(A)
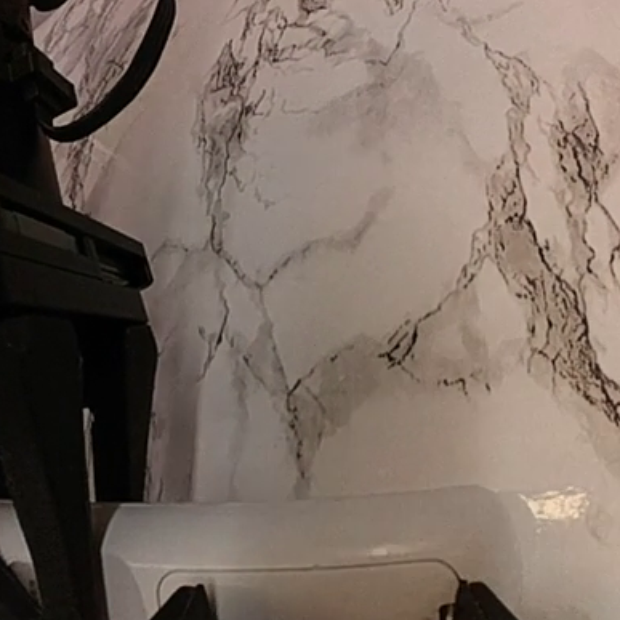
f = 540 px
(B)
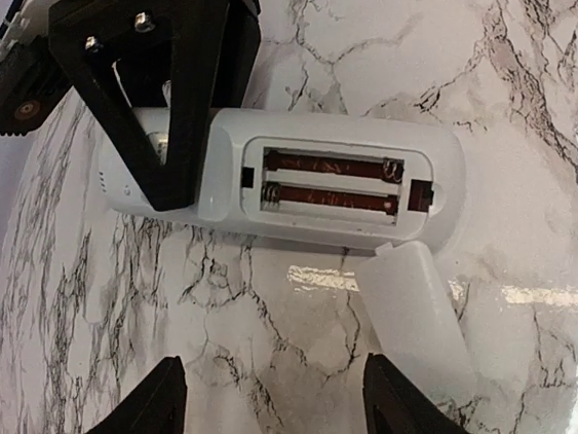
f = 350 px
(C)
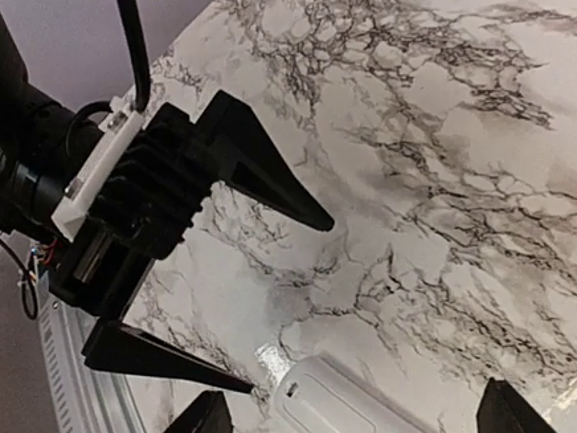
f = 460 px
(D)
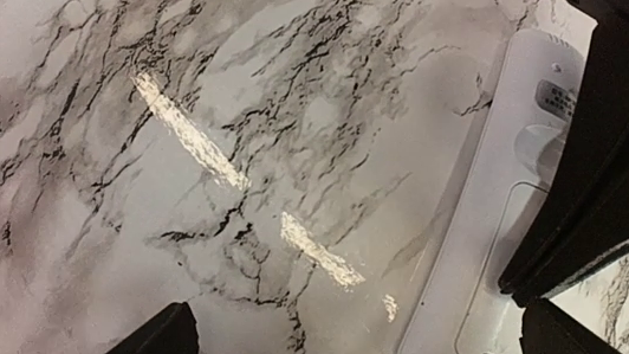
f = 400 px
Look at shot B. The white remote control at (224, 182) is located 63 millimetres from the end effector's fingertips.
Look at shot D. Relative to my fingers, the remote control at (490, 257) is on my right.
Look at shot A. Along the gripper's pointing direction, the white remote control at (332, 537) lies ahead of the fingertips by 13 millimetres.
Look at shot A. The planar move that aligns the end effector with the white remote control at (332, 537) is 0 millimetres right and 8 millimetres up.
